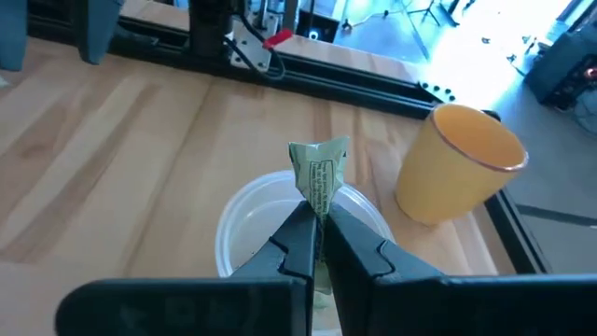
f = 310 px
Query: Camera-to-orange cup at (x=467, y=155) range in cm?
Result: 23.4
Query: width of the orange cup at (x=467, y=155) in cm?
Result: 8.0
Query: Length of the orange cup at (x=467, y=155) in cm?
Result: 12.1
